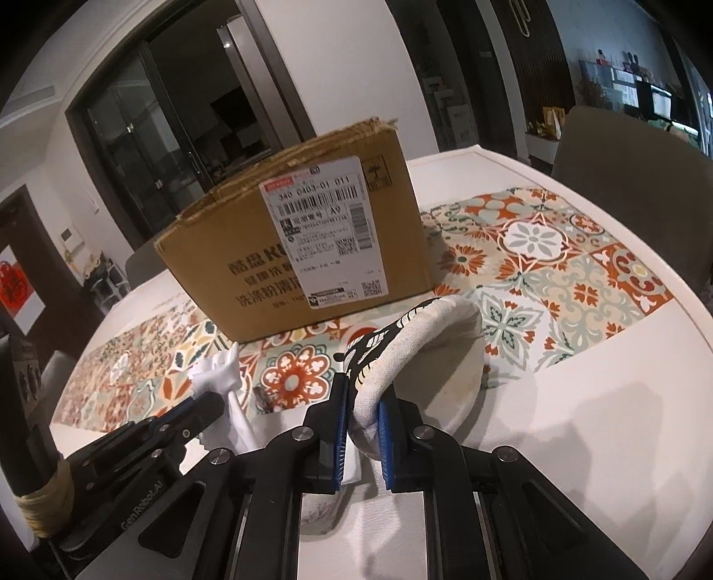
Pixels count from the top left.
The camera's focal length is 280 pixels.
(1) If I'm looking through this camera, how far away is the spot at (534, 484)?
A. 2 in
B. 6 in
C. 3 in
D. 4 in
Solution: A.
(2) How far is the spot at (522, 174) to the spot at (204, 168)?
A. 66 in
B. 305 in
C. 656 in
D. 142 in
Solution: A.
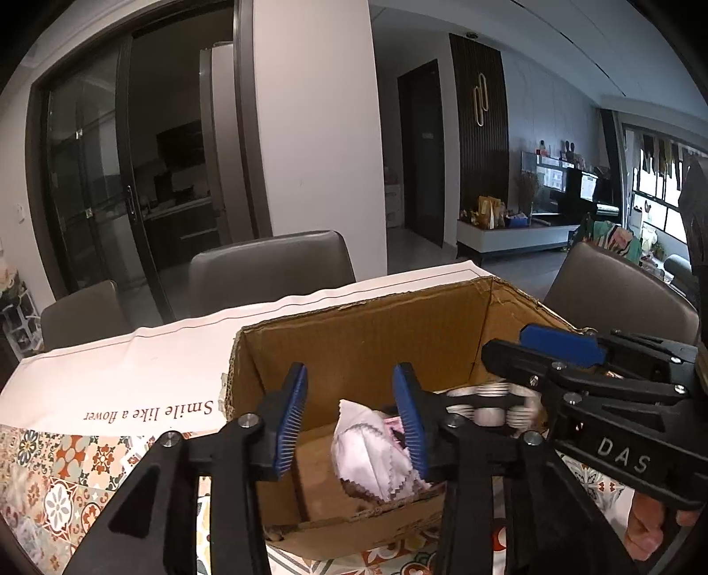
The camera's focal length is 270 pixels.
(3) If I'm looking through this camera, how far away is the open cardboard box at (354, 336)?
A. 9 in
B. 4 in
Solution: A.
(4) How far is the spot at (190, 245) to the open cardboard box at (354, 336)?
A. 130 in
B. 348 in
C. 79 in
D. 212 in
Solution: A.
